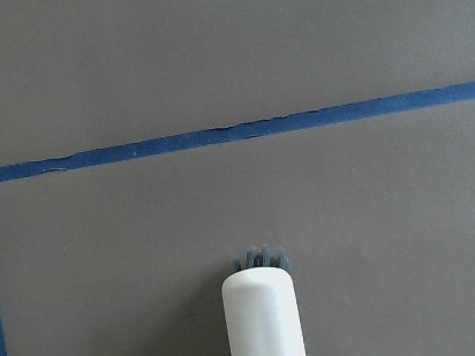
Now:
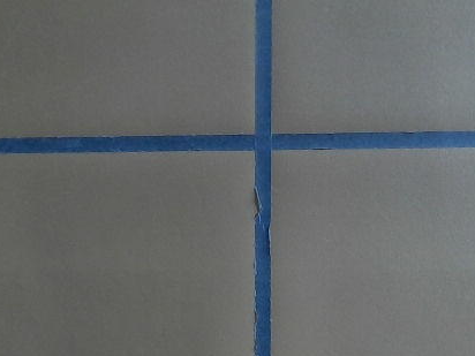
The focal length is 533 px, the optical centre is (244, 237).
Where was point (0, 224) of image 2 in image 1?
[332, 198]
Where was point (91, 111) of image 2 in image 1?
[415, 64]
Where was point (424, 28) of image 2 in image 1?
out of view
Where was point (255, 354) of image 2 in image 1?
out of view
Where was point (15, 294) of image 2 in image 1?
[358, 267]
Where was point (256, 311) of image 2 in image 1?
out of view
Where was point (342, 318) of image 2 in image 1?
out of view
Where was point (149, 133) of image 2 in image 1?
out of view
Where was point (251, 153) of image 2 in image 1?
out of view
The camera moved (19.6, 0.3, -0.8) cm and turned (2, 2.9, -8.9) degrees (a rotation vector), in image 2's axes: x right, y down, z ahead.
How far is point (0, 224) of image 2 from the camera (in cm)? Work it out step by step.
Same point in image 1: (332, 198)
Lens distortion: small
Without the rotation = (332, 198) rotated by (-2, -2.9, 8.9) degrees = (308, 229)
Parallax in x = 308 - 0 = 308 px
Pixels from centre = 308 - 244 = 64 px
Depth = (focal length · move right - pixels from centre · move ahead) / parallax = (533 · 19.6 - 64 · (-0.8)) / 308 = (10446.8 - (-51.2)) / 308 = 10498 / 308 = 34.1 cm
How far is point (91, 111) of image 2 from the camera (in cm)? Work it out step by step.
Same point in image 1: (415, 64)
Lens distortion: small
Without the rotation = (415, 64) rotated by (-2, -2.9, 8.9) degrees = (407, 112)
Parallax in x = 407 - 91 = 316 px
Pixels from centre = 407 - 244 = 163 px
Depth = (focal length · move right - pixels from centre · move ahead) / parallax = (533 · 19.6 - 163 · (-0.8)) / 316 = (10446.8 - (-130.4)) / 316 = 10577.2 / 316 = 33.5 cm
